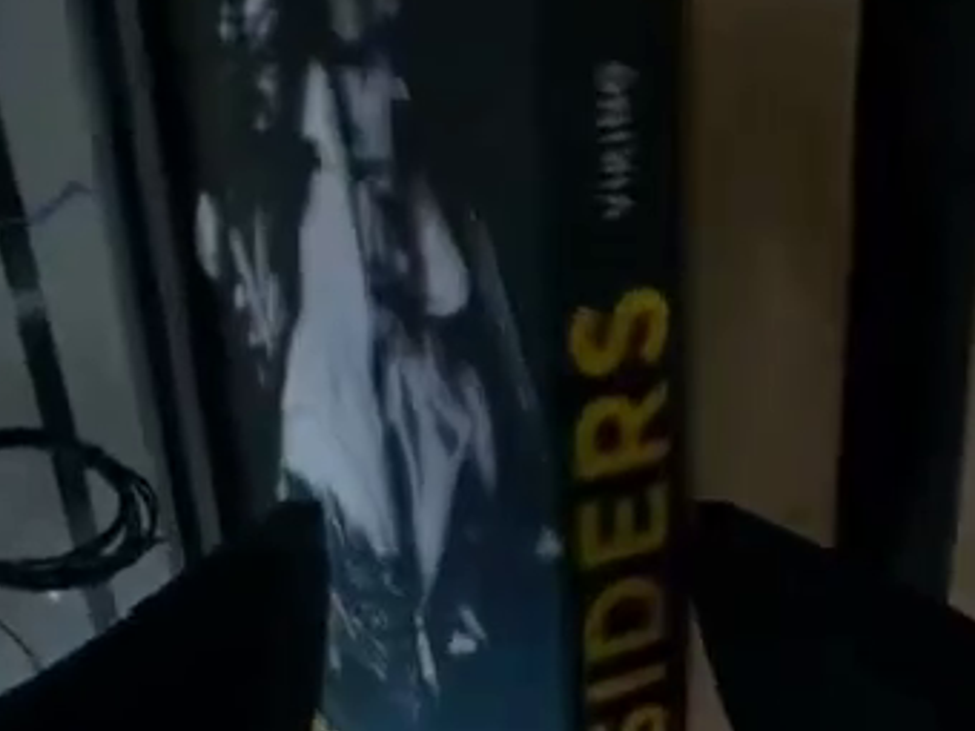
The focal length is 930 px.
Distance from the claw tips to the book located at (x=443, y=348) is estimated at 0.03 metres.
